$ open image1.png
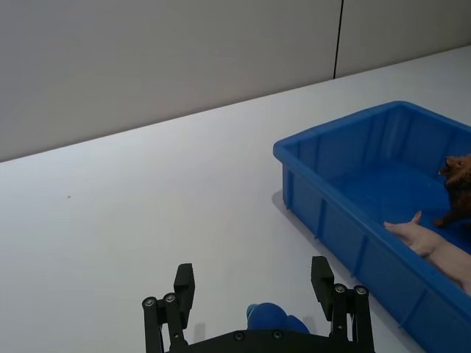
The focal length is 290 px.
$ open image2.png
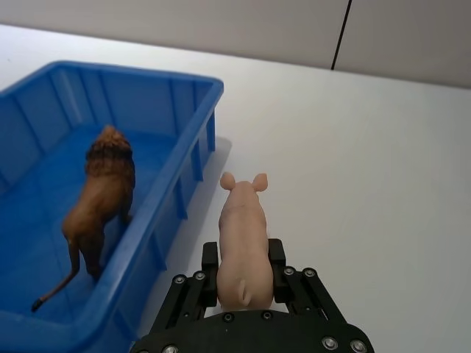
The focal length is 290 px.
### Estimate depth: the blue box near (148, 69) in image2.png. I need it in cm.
Around 28.2 cm

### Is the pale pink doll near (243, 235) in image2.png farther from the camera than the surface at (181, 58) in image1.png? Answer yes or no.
No

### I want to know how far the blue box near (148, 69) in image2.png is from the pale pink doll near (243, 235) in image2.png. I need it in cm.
Around 20.5 cm

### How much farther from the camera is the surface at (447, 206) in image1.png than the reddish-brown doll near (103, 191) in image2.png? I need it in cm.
9.1 cm

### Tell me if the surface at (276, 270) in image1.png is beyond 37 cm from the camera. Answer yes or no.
No

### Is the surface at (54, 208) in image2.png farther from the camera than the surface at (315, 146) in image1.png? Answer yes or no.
No

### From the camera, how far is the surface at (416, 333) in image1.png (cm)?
Around 18.7 cm

